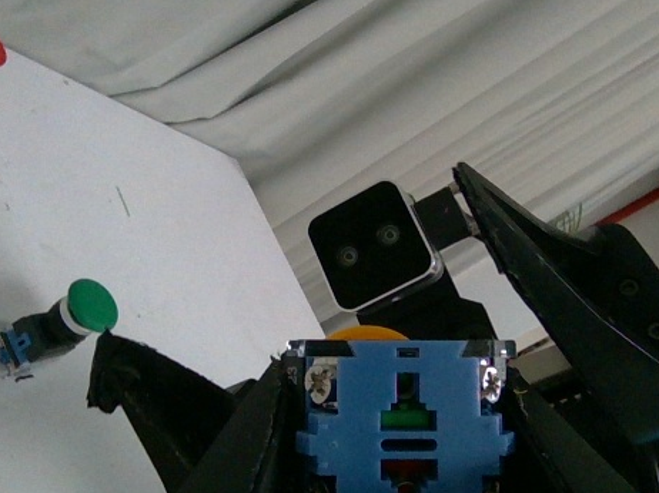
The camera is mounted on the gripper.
What's the green button at <92, 304>'s width (centimeters)? Reply in plain English.
I'd estimate 3.1 centimeters.

